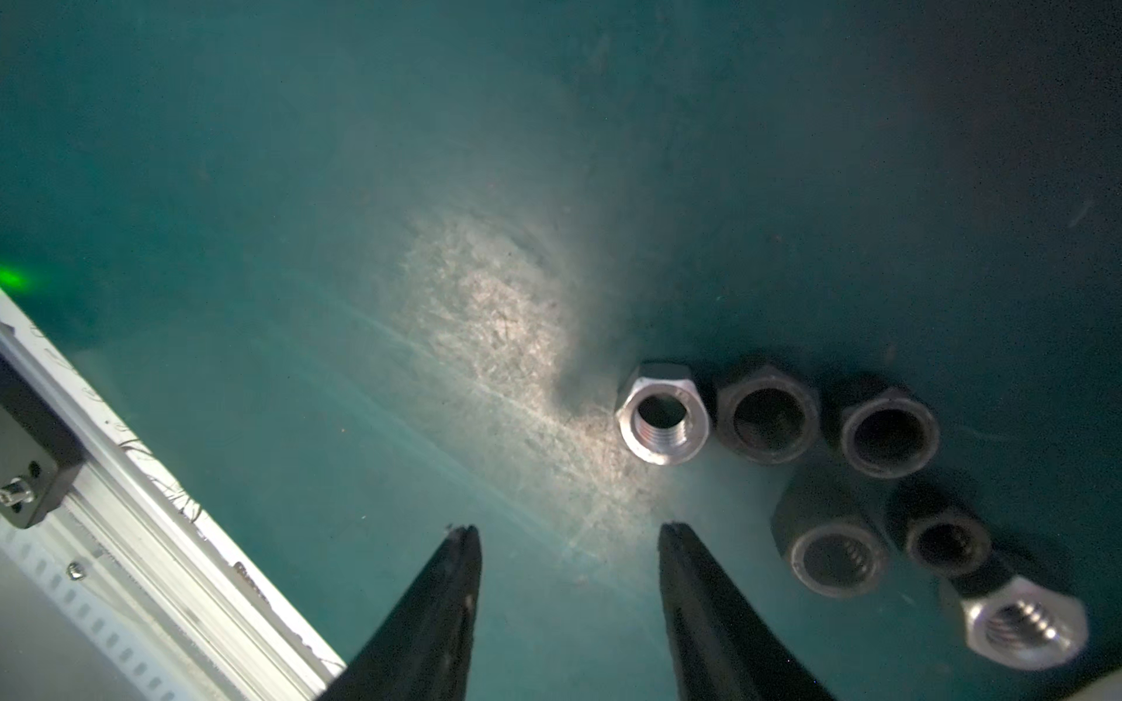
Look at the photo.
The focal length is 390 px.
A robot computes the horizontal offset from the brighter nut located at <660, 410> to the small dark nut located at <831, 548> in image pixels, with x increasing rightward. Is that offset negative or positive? positive
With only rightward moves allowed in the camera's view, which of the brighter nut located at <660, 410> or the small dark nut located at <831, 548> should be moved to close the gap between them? the brighter nut
